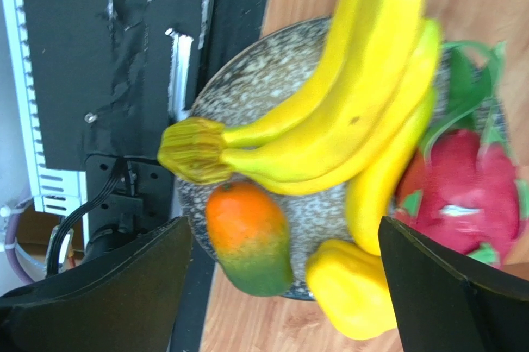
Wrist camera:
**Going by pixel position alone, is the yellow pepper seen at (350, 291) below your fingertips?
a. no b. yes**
b

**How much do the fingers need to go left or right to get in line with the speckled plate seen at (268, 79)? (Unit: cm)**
Left 1.2 cm.

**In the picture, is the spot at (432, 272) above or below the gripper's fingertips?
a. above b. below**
b

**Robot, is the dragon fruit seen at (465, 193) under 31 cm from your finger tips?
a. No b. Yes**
b

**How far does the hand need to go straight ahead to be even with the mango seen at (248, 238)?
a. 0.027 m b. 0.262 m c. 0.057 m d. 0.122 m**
c

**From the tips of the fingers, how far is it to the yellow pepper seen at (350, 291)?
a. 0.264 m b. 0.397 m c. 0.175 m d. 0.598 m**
c

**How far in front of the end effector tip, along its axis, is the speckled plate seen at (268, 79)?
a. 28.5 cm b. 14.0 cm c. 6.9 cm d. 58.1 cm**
b

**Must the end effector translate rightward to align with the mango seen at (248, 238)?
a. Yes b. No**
b

